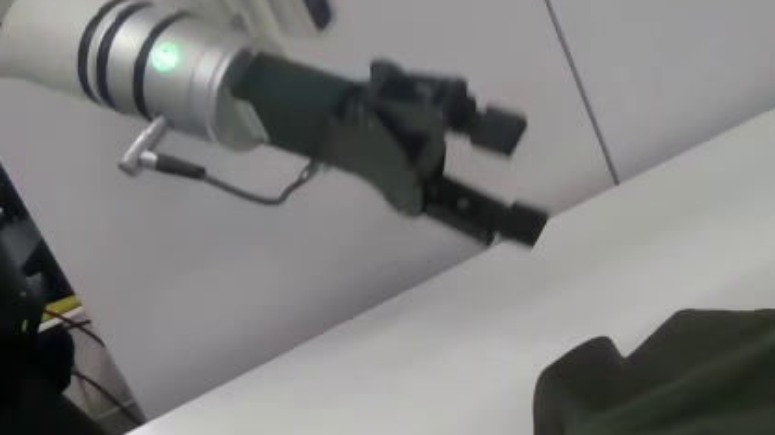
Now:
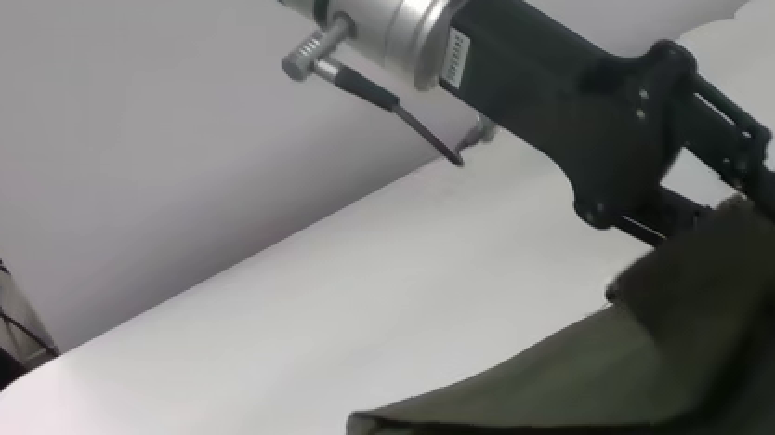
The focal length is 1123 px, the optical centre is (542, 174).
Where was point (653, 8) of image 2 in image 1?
[726, 90]
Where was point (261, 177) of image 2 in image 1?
[341, 251]
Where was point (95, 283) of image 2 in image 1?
[180, 352]
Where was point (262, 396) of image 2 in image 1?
out of view
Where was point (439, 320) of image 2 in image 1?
[515, 400]
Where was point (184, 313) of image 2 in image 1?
[265, 384]
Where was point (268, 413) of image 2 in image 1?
out of view
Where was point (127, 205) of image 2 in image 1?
[213, 276]
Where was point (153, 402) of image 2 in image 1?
out of view
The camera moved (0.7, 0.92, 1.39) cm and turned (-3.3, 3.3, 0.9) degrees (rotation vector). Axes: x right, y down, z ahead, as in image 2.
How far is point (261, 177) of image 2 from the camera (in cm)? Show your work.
Match in image 1: (341, 251)
Lens distortion: small
Corrected for the turn = (341, 251) rotated by (3.3, -3.3, -0.9) degrees = (275, 190)
Shift in x = 275 - 261 = 14 px
Pixels from centre = 275 - 542 = -267 px
Depth = (focal length * move right - pixels from centre * move ahead) / shift = (1123 * 0.7 - (-267) * 1.39) / 14 = (786.1 - (-371.13)) / 14 = 1157.23 / 14 = 82.7 cm
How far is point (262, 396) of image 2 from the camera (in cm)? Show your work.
Match in image 1: out of view, so can't triangulate
Estimated depth ~ 58.8 cm
